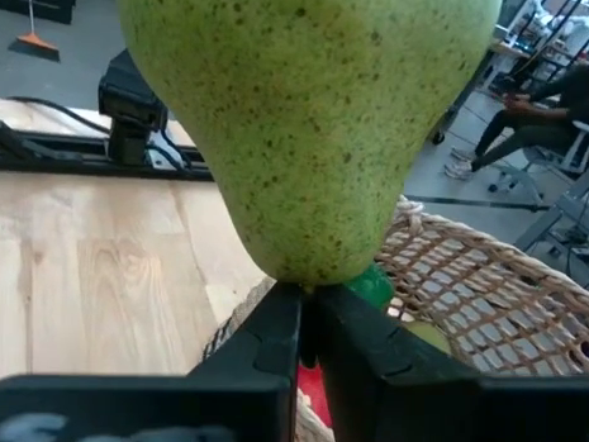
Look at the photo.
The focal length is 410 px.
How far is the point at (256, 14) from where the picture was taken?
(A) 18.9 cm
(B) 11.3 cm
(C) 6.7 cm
C
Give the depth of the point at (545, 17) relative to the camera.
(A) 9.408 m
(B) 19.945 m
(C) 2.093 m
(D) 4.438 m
D
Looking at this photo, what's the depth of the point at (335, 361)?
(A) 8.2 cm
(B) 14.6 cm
A
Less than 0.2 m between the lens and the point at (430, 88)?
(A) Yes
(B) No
A
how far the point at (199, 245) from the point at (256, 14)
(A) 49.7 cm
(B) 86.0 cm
A
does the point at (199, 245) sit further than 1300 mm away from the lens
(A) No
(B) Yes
A
